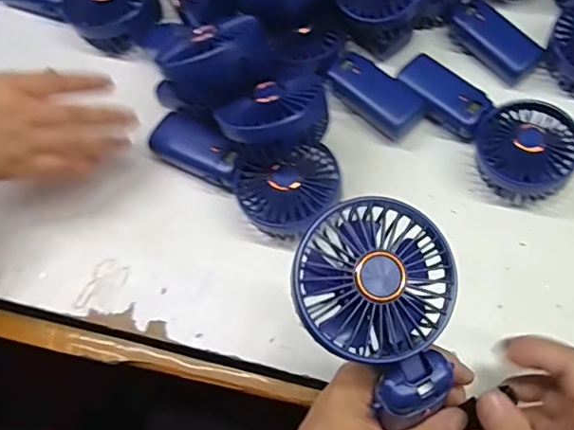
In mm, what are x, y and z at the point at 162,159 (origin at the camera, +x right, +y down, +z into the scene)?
(-108, -49, 516)

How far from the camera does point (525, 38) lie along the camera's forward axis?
1.629ft

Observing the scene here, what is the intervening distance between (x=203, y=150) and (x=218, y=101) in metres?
0.054

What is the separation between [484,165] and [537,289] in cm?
11.5

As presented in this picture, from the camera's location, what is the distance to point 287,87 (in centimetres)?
43.5

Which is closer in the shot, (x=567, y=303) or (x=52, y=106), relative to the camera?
(x=567, y=303)

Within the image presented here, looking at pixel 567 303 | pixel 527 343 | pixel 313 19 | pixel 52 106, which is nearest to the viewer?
pixel 527 343

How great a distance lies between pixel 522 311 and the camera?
41.5 centimetres

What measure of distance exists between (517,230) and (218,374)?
0.934ft

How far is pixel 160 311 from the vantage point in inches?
18.50

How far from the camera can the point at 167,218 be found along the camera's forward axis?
50.4 cm

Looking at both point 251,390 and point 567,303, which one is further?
point 251,390

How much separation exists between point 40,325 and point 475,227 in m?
0.391

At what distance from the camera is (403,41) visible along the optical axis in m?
0.533

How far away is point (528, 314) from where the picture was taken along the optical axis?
41.2cm

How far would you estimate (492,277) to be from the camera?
0.430m

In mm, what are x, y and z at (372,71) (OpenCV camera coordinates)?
(80, -132, 500)

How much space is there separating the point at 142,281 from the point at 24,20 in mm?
340

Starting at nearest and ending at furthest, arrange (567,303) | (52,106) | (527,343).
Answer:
1. (527,343)
2. (567,303)
3. (52,106)

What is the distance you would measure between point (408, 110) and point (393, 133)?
2.4cm

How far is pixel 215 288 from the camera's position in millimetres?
467

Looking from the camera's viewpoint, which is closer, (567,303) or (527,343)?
(527,343)

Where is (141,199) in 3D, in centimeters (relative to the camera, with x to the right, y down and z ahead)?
(-12.7, -1.3, 51.9)
